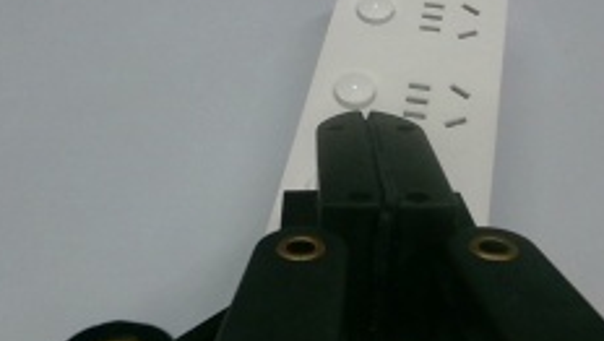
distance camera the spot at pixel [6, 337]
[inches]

7.9 in

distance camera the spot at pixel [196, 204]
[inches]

8.8 in

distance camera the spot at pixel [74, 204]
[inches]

9.0 in

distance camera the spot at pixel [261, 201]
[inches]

8.7 in

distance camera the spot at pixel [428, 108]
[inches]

7.8 in

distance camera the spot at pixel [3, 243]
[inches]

8.8 in

